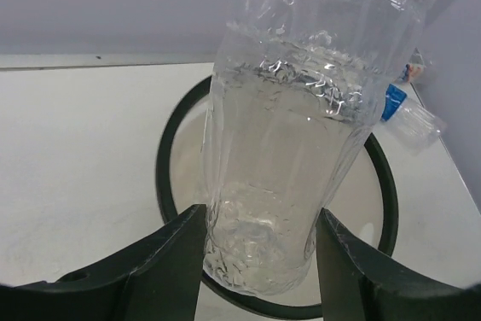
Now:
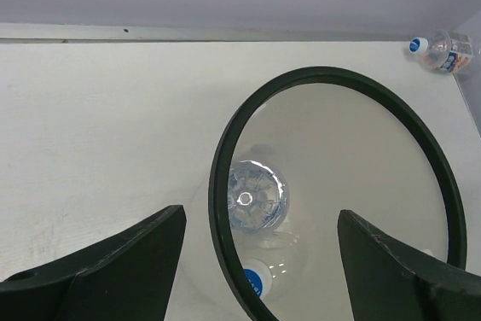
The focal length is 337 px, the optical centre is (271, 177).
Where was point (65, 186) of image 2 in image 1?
[41, 197]
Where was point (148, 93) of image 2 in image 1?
[120, 111]
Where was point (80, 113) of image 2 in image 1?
[56, 131]
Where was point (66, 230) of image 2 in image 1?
[42, 237]
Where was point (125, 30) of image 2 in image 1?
[98, 57]
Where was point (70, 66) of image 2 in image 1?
[46, 89]
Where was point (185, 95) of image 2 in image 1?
[155, 111]
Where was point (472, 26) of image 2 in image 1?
[422, 40]
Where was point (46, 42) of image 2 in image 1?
[24, 70]
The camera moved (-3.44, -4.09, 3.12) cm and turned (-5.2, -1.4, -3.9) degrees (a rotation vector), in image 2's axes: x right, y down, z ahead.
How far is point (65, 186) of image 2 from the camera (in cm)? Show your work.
Match in image 1: (41, 197)
Lens distortion: small
Corrected for the turn = (41, 197) rotated by (5.2, 1.4, 3.9) degrees = (53, 151)
Disparity in y = 151 - 186 = -35 px
Pixels from centre = 151 - 177 = -26 px
Depth = (focal length · move down - pixels from centre · move ahead) / disparity = (337 · (-4.09) - (-26) · 3.12) / (-35) = (-1378.33 - (-81.12)) / (-35) = -1297.21 / (-35) = 37.1 cm
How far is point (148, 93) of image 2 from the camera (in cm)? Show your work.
Match in image 1: (120, 111)
Lens distortion: small
Corrected for the turn = (120, 111) rotated by (5.2, 1.4, 3.9) degrees = (132, 69)
Disparity in y = 69 - 93 = -24 px
Pixels from centre = 69 - 177 = -108 px
Depth = (focal length · move down - pixels from centre · move ahead) / disparity = (337 · (-4.09) - (-108) · 3.12) / (-24) = (-1378.33 - (-336.96)) / (-24) = -1041.37 / (-24) = 43.4 cm
